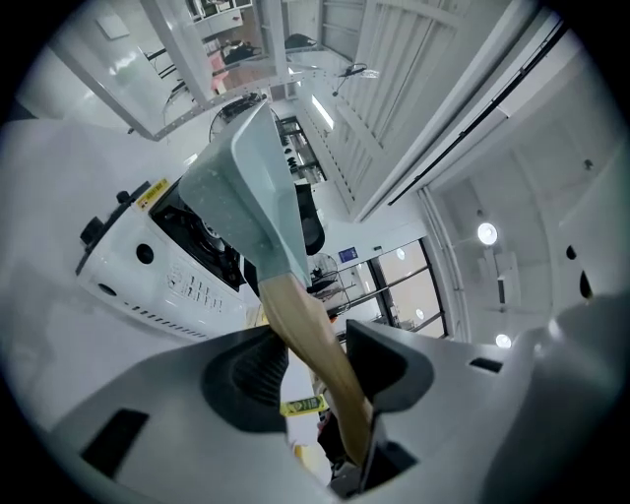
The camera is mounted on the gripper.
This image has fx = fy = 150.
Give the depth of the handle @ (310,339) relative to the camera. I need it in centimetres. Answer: 7.1 centimetres, roughly.
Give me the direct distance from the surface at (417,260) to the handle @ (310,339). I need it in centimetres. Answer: That's roughly 483.5 centimetres.
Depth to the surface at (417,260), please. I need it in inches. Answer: The depth is 152.0 inches.
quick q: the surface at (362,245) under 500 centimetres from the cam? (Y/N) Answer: Y
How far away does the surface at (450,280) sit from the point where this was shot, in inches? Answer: Somewhere near 135.8 inches.
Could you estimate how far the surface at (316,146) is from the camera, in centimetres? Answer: It's roughly 384.4 centimetres from the lens.
